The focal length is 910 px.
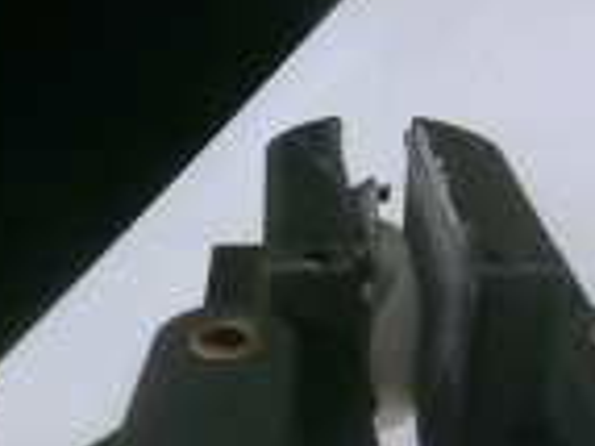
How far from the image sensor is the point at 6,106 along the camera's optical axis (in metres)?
1.042

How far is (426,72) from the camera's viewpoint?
44.6cm

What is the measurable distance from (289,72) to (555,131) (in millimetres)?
205

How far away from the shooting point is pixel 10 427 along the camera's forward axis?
1.487ft

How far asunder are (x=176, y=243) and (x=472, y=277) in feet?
1.318

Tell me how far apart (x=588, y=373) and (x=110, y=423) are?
0.360 meters

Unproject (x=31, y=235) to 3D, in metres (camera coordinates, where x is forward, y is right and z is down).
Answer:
(1.095, -0.322, 0.014)

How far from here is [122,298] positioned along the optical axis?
0.472 metres

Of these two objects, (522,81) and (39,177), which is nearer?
(522,81)

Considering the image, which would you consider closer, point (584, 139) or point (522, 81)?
point (584, 139)

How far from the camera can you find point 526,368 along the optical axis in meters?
0.083

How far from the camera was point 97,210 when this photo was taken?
3.696 ft

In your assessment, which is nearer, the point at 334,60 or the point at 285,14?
the point at 334,60

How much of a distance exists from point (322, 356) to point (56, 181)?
3.452 feet

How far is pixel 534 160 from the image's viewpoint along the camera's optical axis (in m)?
0.360

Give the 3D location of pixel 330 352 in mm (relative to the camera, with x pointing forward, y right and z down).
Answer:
(86, 3, 12)

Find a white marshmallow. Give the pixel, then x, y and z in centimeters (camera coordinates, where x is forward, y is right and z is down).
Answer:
(397, 323), at (9.5, 1.0, 1.0)

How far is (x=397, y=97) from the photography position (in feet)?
1.464
